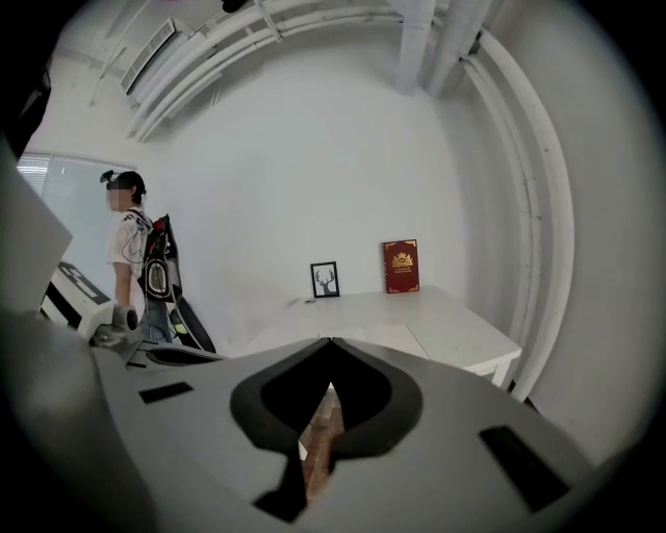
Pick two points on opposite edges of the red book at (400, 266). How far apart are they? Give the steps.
Actual size ≈ 17.1 cm
Edges: (385, 268), (418, 265)
Apparent size = √((418 - 385)² + (268 - 265)²) = 33 px
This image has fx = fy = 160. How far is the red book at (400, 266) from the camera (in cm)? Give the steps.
Depth = focal length · actual size / apparent size = 160 · 17.1 / 33 = 82.9 cm
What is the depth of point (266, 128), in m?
0.845
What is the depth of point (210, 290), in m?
1.105
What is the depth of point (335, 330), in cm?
51.8
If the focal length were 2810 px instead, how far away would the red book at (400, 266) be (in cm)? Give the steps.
Depth = focal length · actual size / apparent size = 2810 · 17.1 / 33 = 1456.1 cm
